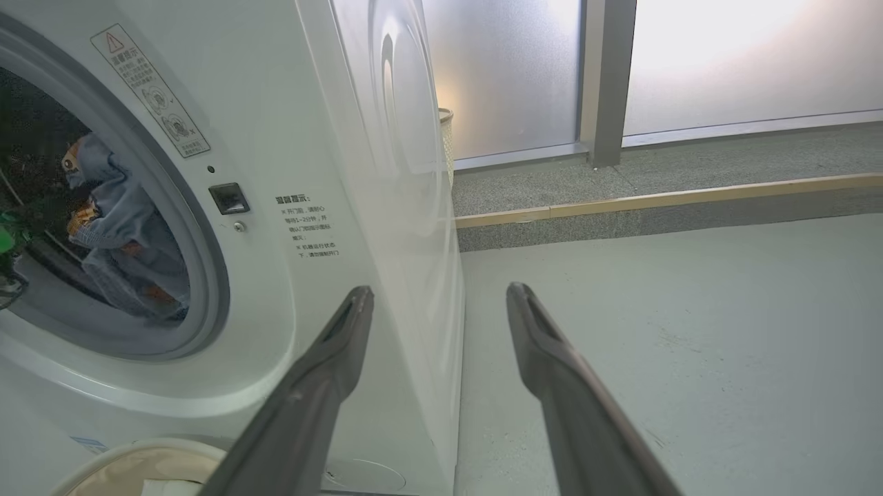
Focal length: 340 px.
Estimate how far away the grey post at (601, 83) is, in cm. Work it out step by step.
Actual span: about 13.2 cm
Edges: (581, 83), (627, 85)
Apparent span = sqrt((627 - 581)^2 + (85 - 83)^2) = 46 px
Depth = focal length * actual span / apparent span = 340 * 13.2 / 46 = 97.6 cm
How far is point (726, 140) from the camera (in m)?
1.058
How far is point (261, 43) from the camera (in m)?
0.165
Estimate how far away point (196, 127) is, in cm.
20.9
